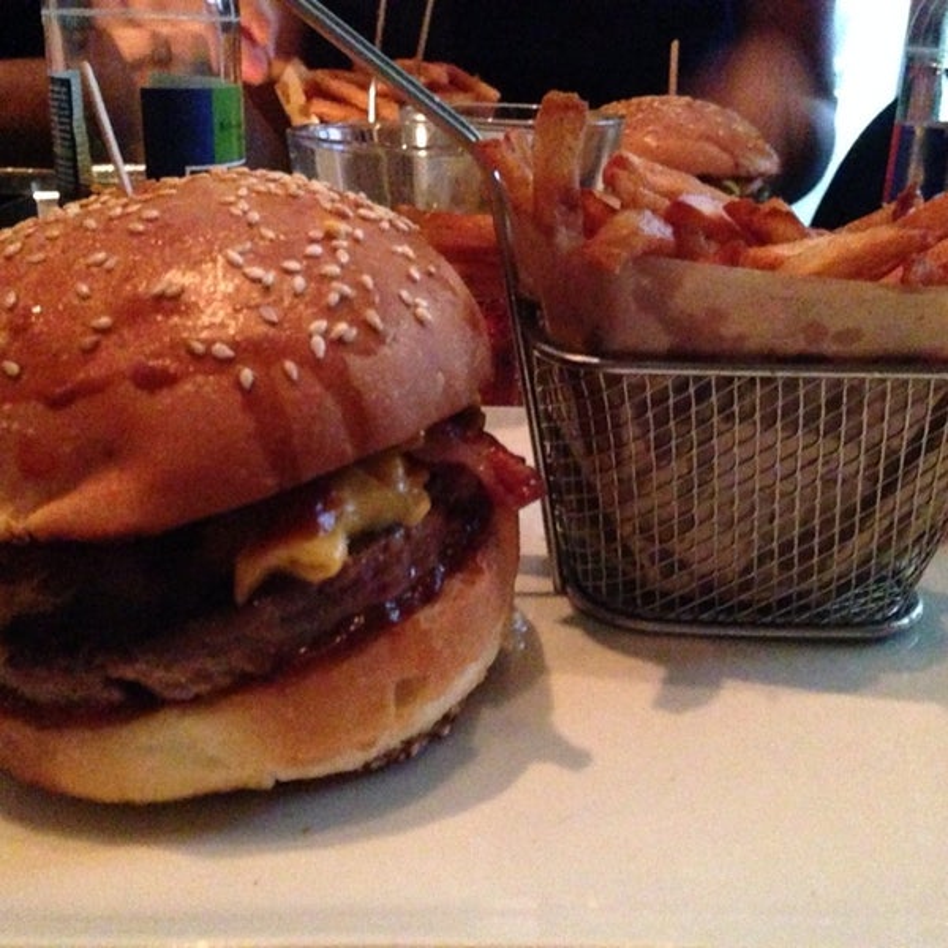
How far from the top bun at [694, 136] is the spot at pixel [906, 391]? Tell me briefly.
Answer:
The distance is about 0.350m.
Which of the two, the top bun at [694, 136] or the blue label on glass at [191, 127], is further from the camera? Tell me briefly.
Answer:
That's the top bun.
Tell me how far into the scene the toothpick at [106, 127] sits, measured from the camera. Tell me briefly.
Answer:
0.454m from the camera.
Between the blue label on glass at [191, 127] and the toothpick at [106, 127], what's the distance? Tell me briefly.
Answer:
Roughly 0.165m in a straight line.
I'm wondering how far the spot at pixel [850, 716] is from the spot at pixel [526, 304]. Tell me briefly.
Answer:
approx 0.139m
I want to know how far the spot at pixel [526, 304] is from the camera. Tell me briefly.
Answer:
It's roughly 0.472m from the lens.
